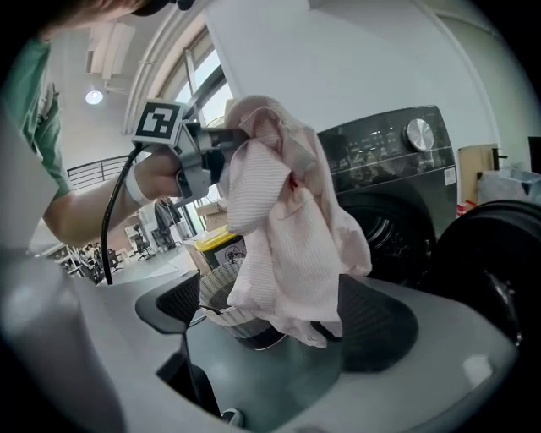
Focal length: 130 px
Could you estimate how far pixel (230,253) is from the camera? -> ~34.8 inches
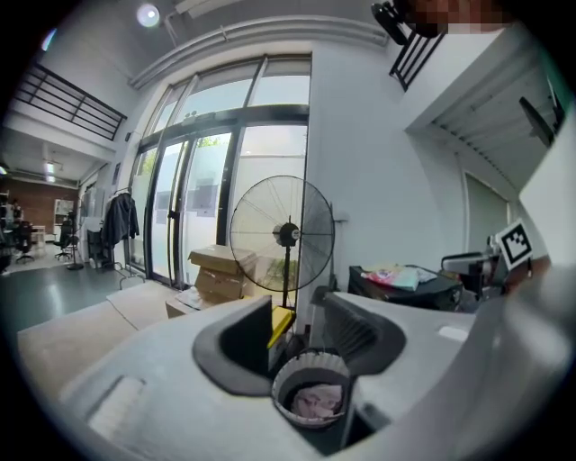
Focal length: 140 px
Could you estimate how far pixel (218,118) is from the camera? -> ~58.1 inches
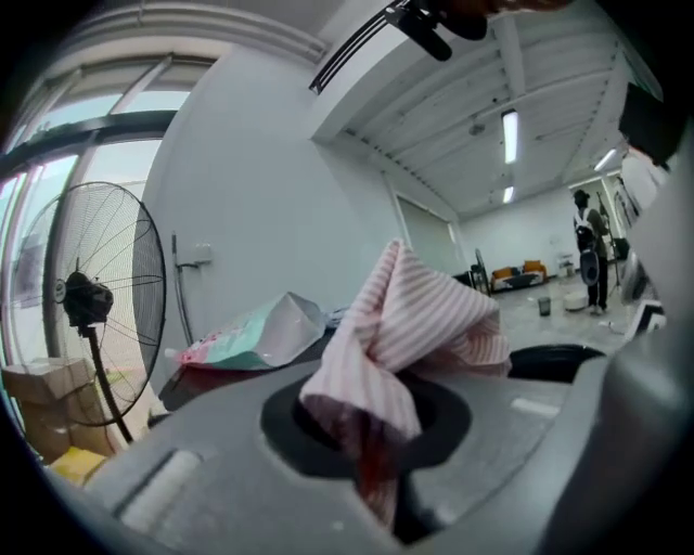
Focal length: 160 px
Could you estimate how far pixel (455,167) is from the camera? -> ~91.9 inches
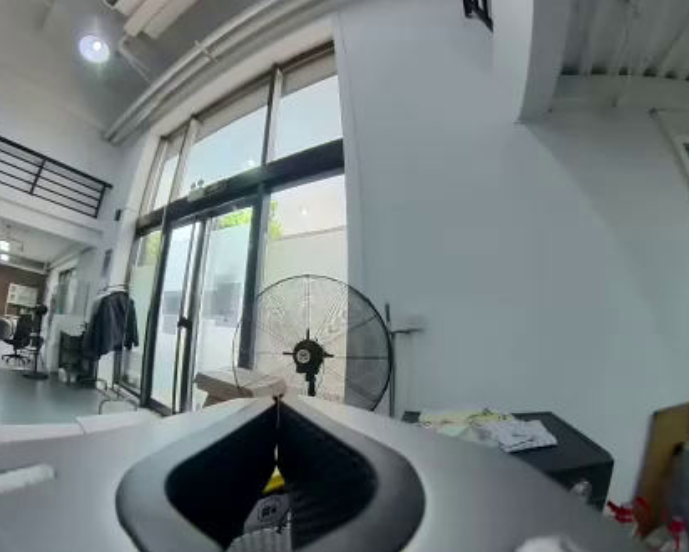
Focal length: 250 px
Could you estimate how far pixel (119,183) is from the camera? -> ~122.5 inches
